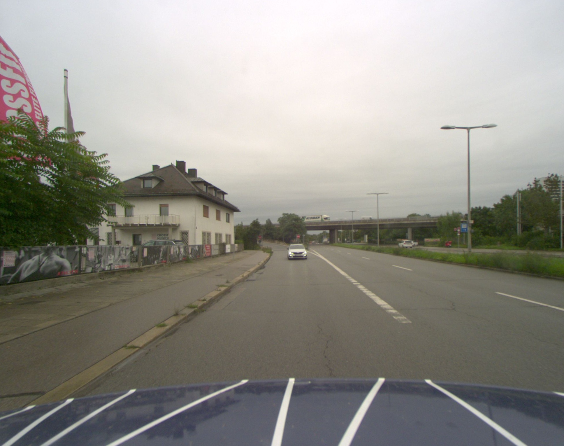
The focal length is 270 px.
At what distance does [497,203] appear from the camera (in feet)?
160

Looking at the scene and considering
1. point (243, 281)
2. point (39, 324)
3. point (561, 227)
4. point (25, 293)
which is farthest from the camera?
point (561, 227)

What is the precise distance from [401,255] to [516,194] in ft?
106

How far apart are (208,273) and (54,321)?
798 centimetres

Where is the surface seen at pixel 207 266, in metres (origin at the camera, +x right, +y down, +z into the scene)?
(-4.75, 2.81, 17.02)

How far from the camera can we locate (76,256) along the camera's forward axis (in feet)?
29.6

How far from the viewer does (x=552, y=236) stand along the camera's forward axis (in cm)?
2814

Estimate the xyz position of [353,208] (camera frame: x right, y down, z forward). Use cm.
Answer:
(1697, -309, 6192)

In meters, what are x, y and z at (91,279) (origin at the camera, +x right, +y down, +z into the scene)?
(-6.70, 2.02, 9.51)

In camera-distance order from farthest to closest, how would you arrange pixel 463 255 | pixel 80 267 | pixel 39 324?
1. pixel 463 255
2. pixel 80 267
3. pixel 39 324

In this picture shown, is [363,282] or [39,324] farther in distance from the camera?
[363,282]

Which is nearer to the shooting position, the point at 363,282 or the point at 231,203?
the point at 363,282

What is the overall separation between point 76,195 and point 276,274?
9.15 meters

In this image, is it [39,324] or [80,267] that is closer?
[39,324]

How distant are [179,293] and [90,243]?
383 centimetres

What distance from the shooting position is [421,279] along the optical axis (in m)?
9.65

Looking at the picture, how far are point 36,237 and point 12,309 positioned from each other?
2254 millimetres

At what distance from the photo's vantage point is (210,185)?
34.0m

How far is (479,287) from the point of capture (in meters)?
7.86

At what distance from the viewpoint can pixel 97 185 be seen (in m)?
9.29

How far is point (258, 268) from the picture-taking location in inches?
687

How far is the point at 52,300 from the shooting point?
7.23 meters

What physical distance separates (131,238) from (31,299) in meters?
24.3
